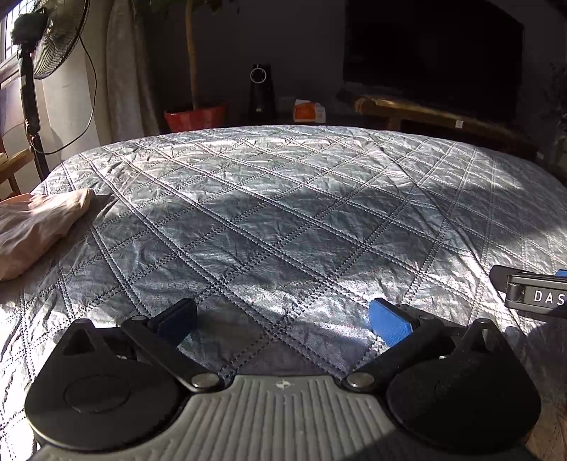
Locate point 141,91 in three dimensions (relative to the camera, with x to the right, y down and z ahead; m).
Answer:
(-0.546, -0.578, 0.797)

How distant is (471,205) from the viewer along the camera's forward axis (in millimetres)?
257

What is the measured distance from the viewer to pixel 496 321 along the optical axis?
13.3 cm

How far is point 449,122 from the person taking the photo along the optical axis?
2.745 ft

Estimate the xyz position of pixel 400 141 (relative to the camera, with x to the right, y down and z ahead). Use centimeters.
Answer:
(21.1, -17.8, 41.6)

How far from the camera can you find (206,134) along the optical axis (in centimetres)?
43.4

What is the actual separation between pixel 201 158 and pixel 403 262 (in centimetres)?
29.1

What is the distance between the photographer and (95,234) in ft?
0.694

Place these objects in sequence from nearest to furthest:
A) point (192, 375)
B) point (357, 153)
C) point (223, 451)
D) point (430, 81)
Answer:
point (223, 451)
point (192, 375)
point (357, 153)
point (430, 81)

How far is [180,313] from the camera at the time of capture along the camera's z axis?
0.118 m

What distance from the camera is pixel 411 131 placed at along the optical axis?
2.897ft

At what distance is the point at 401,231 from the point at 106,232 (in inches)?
10.69

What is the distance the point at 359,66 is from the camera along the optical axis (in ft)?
2.747

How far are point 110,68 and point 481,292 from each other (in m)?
1.214

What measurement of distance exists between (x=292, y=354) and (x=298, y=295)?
0.041 m

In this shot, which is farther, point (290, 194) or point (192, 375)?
point (290, 194)

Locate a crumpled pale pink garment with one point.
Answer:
[35, 231]

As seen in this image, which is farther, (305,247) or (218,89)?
(218,89)
